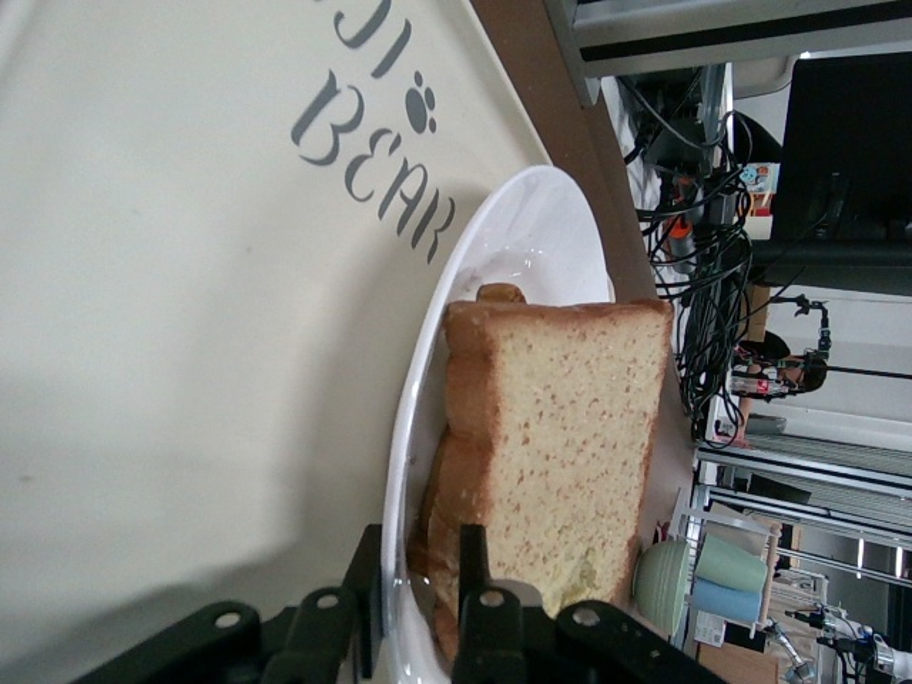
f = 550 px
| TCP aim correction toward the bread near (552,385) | 1.6in to the right; 1.9in up |
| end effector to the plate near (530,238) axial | 3.5in |
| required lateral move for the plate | right |
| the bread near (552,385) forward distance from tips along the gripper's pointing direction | 0.8in |
